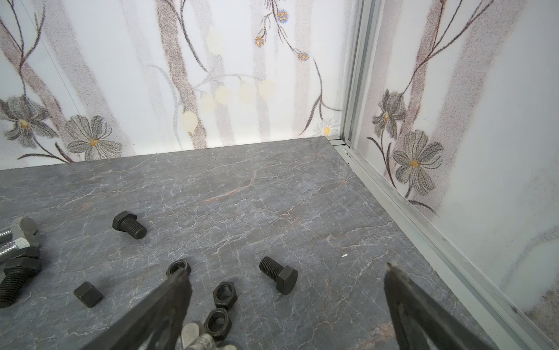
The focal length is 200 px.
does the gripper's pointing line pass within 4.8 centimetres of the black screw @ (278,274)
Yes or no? no
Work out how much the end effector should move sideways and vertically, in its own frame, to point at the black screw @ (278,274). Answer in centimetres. left by 0.7, down by 9.5
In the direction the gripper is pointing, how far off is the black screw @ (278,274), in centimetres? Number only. 7.4
